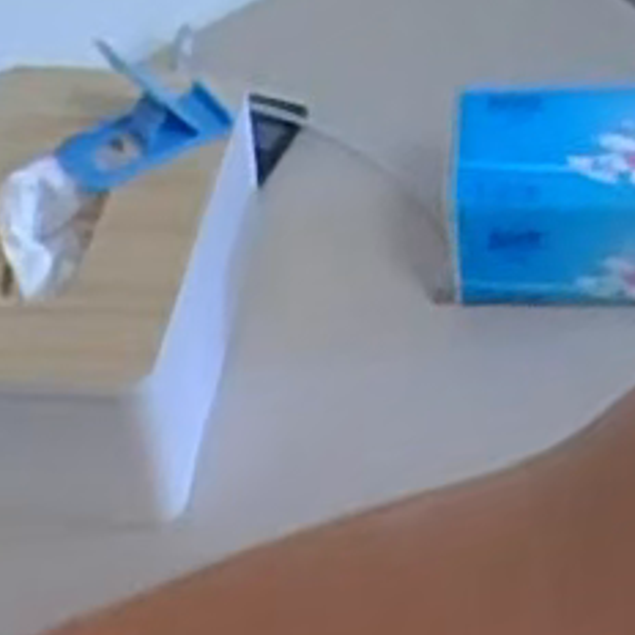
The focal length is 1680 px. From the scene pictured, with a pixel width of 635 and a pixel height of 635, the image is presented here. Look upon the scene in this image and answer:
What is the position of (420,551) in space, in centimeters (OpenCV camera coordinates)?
(2.1, 4.9, 35.1)

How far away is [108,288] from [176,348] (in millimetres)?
52

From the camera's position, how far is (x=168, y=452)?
2.428 feet

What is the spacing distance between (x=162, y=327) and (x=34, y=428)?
0.228 ft

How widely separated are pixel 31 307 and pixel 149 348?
62 millimetres

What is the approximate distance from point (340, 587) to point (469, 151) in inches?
19.03

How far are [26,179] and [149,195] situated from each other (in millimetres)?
57

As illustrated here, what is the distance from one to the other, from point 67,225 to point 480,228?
19.5 cm

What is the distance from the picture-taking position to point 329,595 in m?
0.35

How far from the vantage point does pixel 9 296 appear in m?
0.75

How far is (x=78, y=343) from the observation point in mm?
733

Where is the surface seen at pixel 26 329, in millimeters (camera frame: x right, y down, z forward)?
(-125, 6, 743)

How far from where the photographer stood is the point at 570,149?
2.669 feet

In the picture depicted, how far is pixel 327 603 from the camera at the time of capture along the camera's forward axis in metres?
0.35

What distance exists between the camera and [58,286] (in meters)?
0.76

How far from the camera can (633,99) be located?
836 millimetres

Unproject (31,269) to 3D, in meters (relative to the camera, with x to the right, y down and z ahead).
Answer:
(-0.126, -0.021, 0.762)

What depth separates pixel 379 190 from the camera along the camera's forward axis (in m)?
0.89
